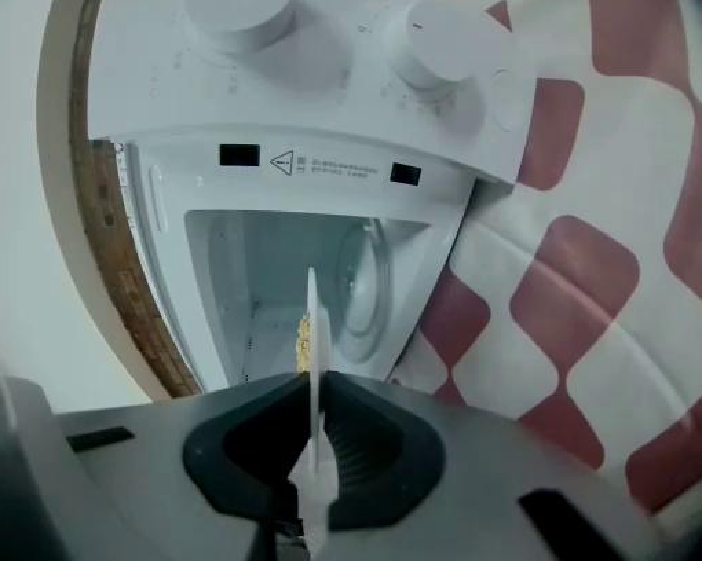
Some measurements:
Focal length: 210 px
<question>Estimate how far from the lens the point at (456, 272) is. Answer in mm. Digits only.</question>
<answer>186</answer>
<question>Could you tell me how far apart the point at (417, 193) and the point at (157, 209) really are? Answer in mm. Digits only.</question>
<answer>172</answer>
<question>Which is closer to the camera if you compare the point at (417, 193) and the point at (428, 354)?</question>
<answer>point at (417, 193)</answer>
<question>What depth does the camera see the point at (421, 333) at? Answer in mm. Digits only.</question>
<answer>238</answer>
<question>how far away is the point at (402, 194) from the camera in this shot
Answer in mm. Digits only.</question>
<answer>136</answer>
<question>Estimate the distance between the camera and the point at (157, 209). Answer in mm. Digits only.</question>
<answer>91</answer>
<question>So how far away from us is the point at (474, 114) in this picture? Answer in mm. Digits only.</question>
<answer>88</answer>
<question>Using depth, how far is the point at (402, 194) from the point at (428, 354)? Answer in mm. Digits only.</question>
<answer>177</answer>
